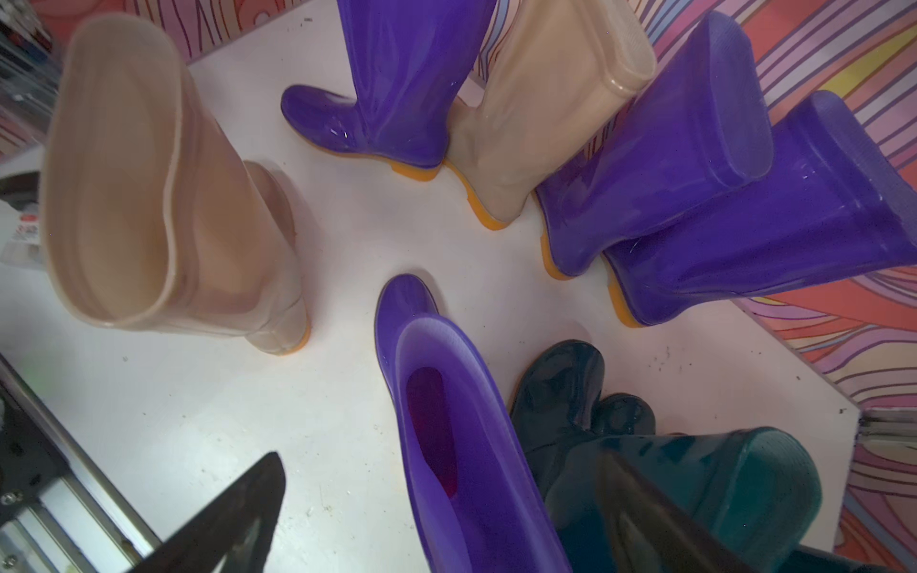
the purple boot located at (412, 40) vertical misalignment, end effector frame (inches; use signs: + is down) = -5.8
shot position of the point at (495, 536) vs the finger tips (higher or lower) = lower
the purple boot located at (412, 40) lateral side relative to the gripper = left
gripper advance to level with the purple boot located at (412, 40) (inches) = 12.3
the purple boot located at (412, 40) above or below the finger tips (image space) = above
